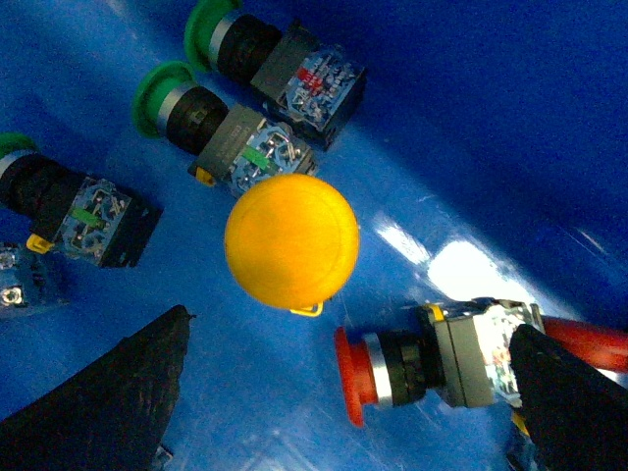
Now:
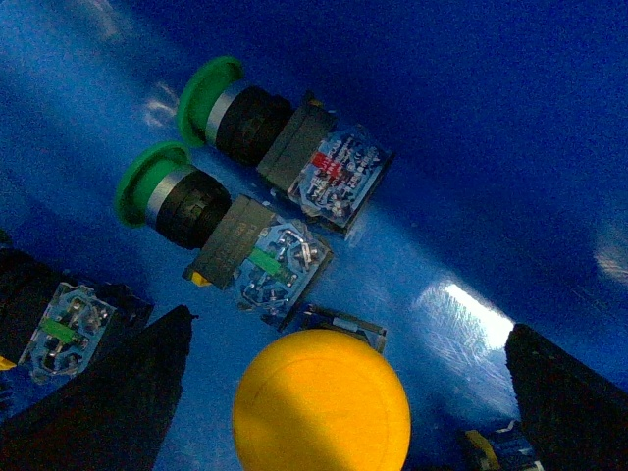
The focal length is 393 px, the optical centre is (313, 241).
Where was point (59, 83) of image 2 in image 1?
[78, 19]
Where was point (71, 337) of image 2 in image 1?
[95, 221]
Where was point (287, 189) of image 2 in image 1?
[276, 99]
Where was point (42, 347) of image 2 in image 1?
[72, 230]
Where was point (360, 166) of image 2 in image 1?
[337, 79]
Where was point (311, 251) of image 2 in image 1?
[295, 150]
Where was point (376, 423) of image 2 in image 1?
[331, 234]
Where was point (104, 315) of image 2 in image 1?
[122, 204]
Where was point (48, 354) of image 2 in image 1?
[76, 236]
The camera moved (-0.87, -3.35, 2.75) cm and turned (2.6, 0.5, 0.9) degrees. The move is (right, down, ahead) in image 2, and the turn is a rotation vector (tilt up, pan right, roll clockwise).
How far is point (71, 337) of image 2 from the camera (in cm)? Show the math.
In image 1: (95, 221)
Lens distortion: small
With the camera's turn undone = (95, 221) rotated by (-2.6, -0.5, -0.9) degrees = (91, 242)
Parallax in y = 242 - 337 = -95 px
Pixels from centre = 242 - 241 = 1 px
Depth = (focal length * move down - pixels from centre * move ahead) / parallax = (393 * (-3.35) - 1 * 2.75) / (-95) = (-1316.55 - 2.75) / (-95) = -1319.3 / (-95) = 13.9 cm
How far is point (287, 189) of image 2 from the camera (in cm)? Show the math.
In image 1: (276, 99)
Lens distortion: small
With the camera's turn undone = (276, 99) rotated by (-2.6, -0.5, -0.9) degrees = (271, 119)
Parallax in y = 119 - 189 = -70 px
Pixels from centre = 119 - 241 = -122 px
Depth = (focal length * move down - pixels from centre * move ahead) / parallax = (393 * (-3.35) - (-122) * 2.75) / (-70) = (-1316.55 - (-335.5)) / (-70) = -981.05 / (-70) = 14.0 cm
